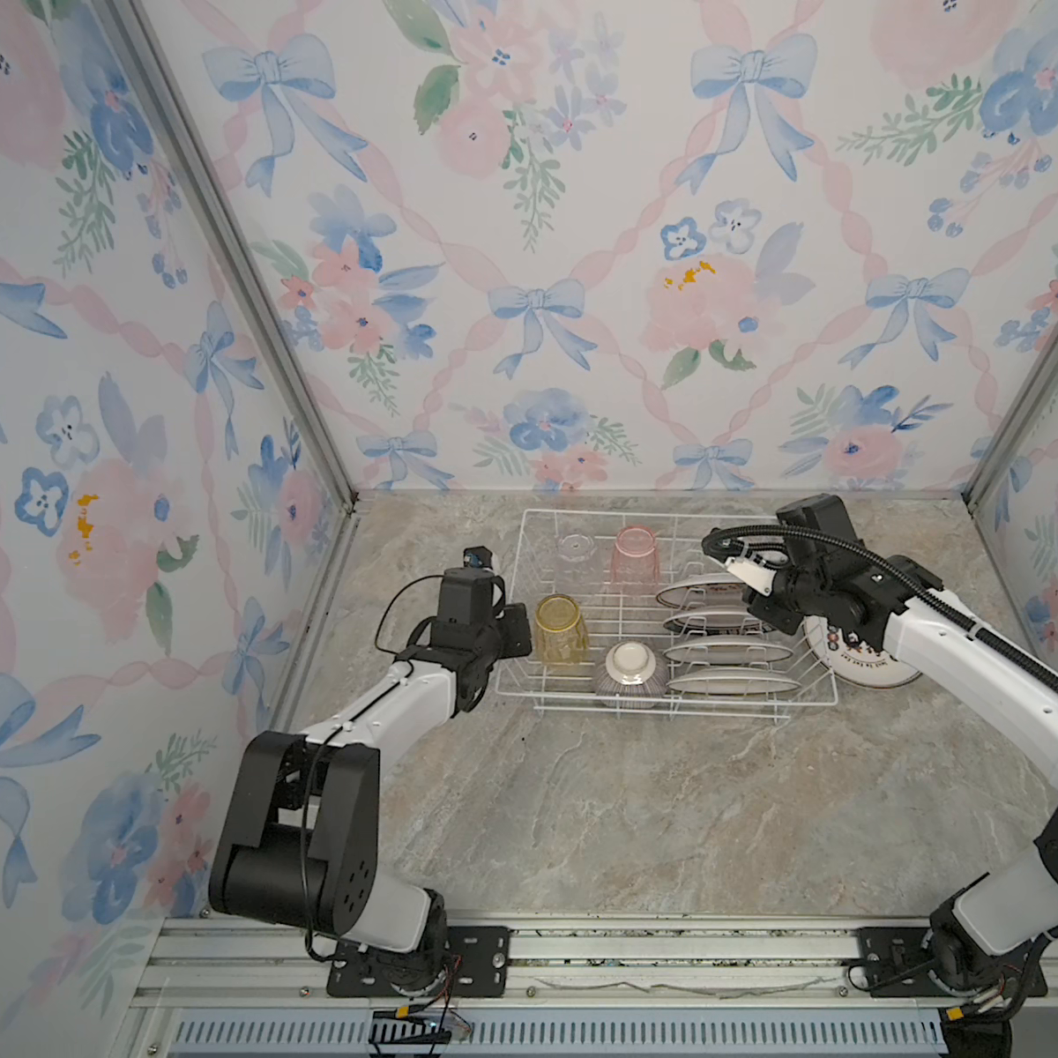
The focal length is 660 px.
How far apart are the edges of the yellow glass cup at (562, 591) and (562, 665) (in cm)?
10.4
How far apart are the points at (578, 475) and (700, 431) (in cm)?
24.4
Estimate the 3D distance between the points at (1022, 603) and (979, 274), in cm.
55.1
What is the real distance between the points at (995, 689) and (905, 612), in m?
0.092
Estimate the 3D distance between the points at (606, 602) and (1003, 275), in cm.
75.6
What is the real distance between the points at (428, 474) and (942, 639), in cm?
96.2
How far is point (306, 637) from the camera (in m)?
1.085
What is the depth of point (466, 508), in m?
1.215
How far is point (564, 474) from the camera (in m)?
1.234
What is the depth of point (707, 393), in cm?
110.2
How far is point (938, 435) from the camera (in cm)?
116.5
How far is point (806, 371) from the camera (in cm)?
106.4
